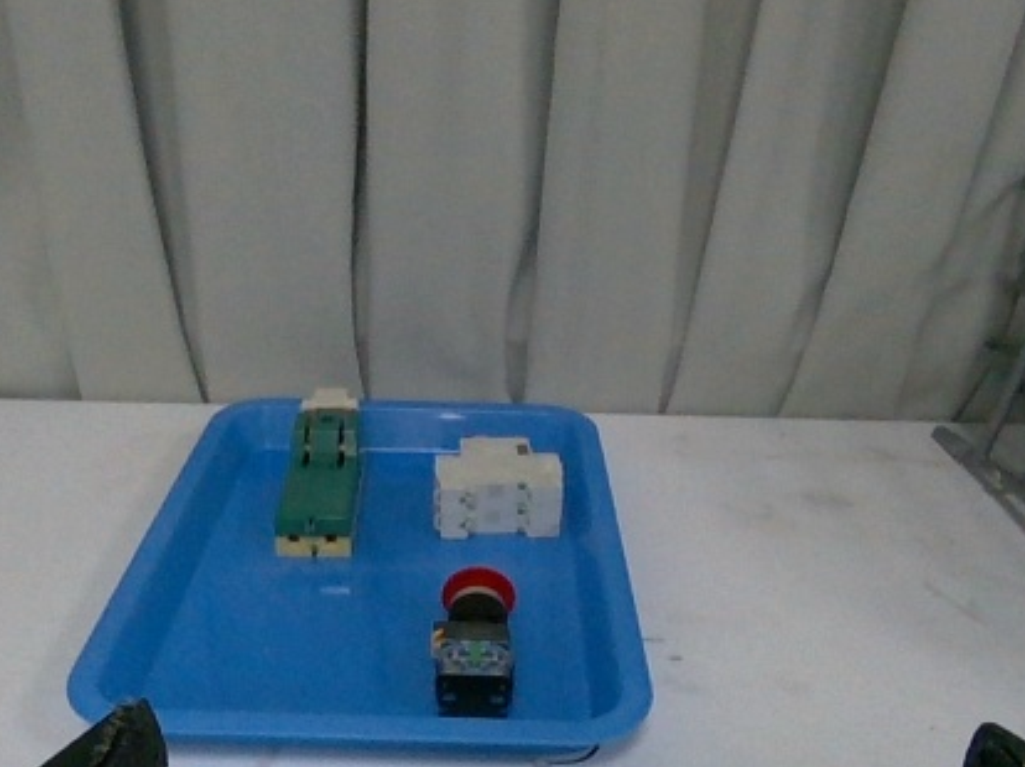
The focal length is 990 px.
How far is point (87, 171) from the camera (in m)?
0.631
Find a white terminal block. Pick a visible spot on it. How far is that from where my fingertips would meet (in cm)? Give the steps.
Where the fingertips would meet: at (544, 715), depth ~ 10.2 cm
White terminal block: at (496, 496), depth ~ 58.2 cm
Ahead = object depth - fingertip depth = 58.2 - 10.2 = 48.0 cm
Right of the fingertips ~ 1.4 cm
Down from the fingertips ~ -2.8 cm
Distance = sqrt(ahead**2 + right**2 + down**2) = sqrt(48.0**2 + 1.4**2 + (-2.8)**2) = 48.1 cm
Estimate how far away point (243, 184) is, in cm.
63.5
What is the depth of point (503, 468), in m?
0.593
